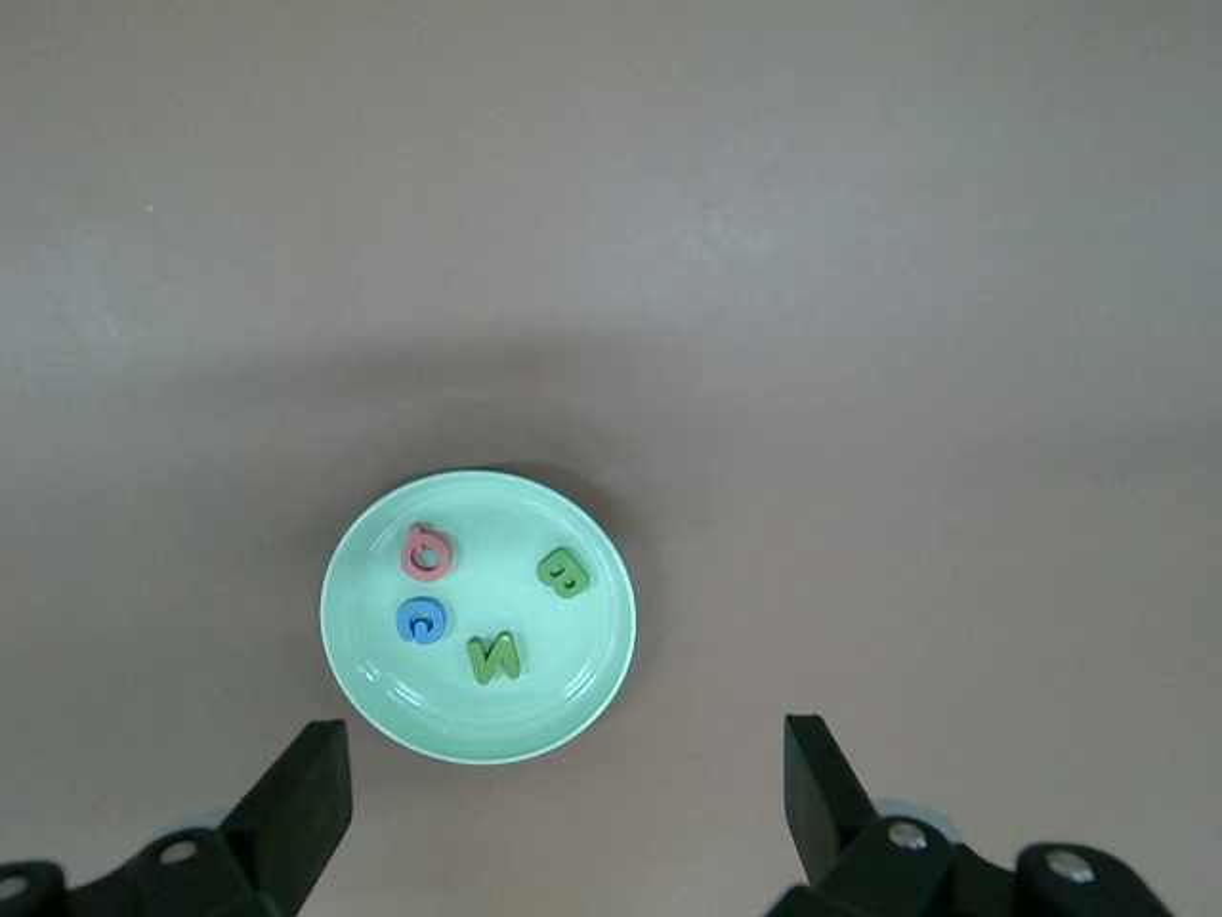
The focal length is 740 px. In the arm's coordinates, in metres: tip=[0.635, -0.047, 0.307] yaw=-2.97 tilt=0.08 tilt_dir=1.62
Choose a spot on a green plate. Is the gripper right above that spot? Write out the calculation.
Green plate: pixel (461, 696)
Spot straight below the gripper: (597, 459)
Error right in the picture ≈ -0.096 m
Error up in the picture ≈ -0.161 m
Picture right, in the arm's axes = (cos(yaw), sin(yaw)) = (cos(-2.97), sin(-2.97)) = (-0.985, -0.171)
Picture up, in the arm's axes = (-sin(yaw), cos(yaw)) = (0.171, -0.985)
Move = error right × picture right + error up × picture up = -0.096 × (-0.985, -0.171) + (-0.161) × (0.171, -0.985) = (0.067, 0.175) m
Goal = tip + move = (0.635, -0.047) + (0.067, 0.175) = (0.702, 0.128) m
Distance to move = √(0.067² + 0.175²) = 0.187 m
Lined up (within 0.02 m)? 0.187 ≥ 0.02, so no
